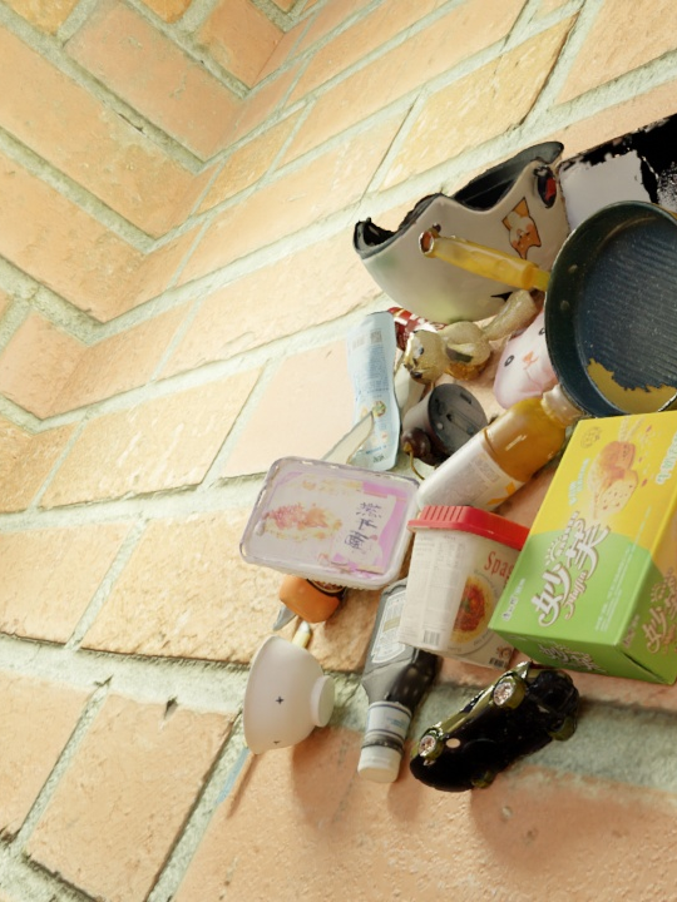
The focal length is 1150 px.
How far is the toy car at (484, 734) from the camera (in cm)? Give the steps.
Edges: (412, 776), (573, 681)
Physical size ~ 14.7 cm
Size in pixels = sqrt((573 - 412)**2 + (776 - 681)**2) = 187 px
Depth = focal length * physical size / size in pixels = 1150 * 14.7 / 187 = 90.4 cm
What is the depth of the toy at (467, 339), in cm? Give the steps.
Edges: (402, 364), (539, 311)
Physical size ~ 15.8 cm
Size in pixels = sqrt((539 - 402)**2 + (364 - 311)**2) = 147 px
Depth = focal length * physical size / size in pixels = 1150 * 15.8 / 147 = 123.6 cm
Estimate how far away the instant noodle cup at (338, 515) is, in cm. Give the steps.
Edges: (252, 508), (410, 539)
Physical size ~ 17.1 cm
Size in pixels = sqrt((410 - 252)**2 + (539 - 508)**2) = 161 px
Depth = focal length * physical size / size in pixels = 1150 * 17.1 / 161 = 122.1 cm
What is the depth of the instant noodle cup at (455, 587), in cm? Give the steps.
Edges: (472, 506), (453, 659)
Physical size ~ 13.6 cm
Size in pixels = sqrt((472 - 453)**2 + (659 - 506)**2) = 154 px
Depth = focal length * physical size / size in pixels = 1150 * 13.6 / 154 = 101.6 cm
